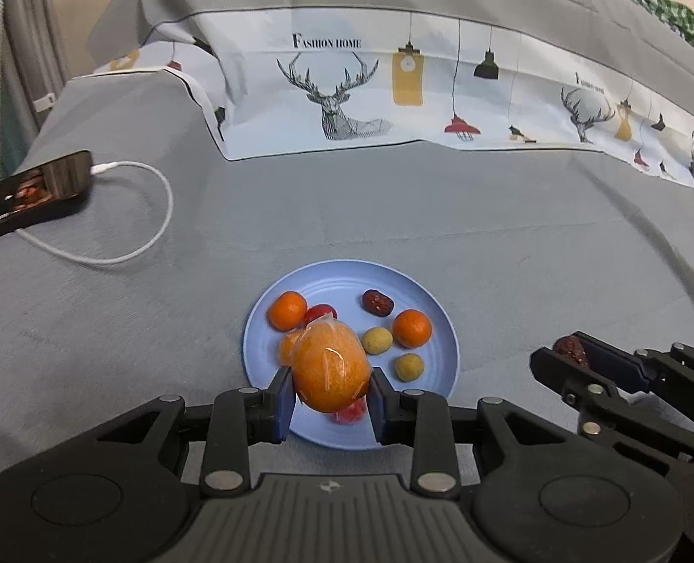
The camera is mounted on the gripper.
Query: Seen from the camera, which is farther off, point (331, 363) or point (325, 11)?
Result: Point (325, 11).
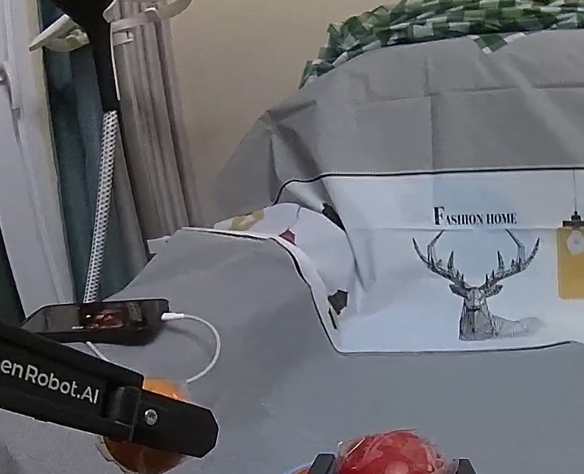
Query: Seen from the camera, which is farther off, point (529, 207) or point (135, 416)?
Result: Point (529, 207).
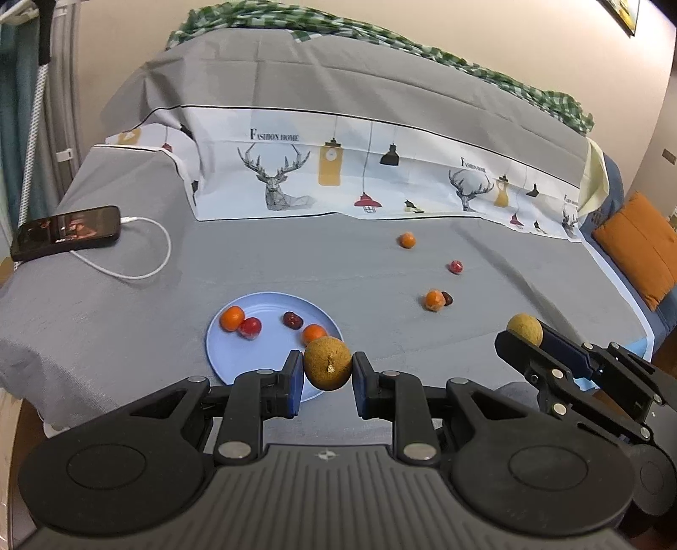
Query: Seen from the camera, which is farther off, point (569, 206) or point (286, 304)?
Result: Point (569, 206).
